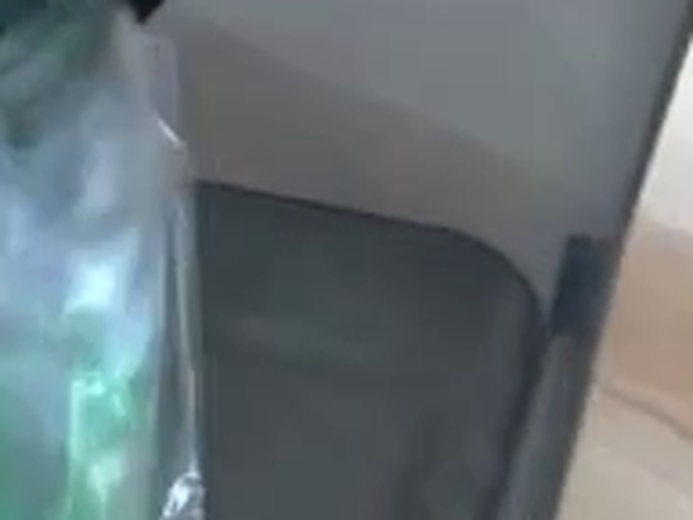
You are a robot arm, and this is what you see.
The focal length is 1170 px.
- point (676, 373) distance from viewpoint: 7.9 inches
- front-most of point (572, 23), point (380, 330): point (380, 330)
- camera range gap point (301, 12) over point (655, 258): 1.6 inches
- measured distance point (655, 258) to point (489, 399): 1.6 inches
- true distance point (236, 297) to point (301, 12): 2.9 inches
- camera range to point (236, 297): 8.3 inches
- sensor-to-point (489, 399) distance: 7.8 inches
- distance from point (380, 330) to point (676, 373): 1.8 inches
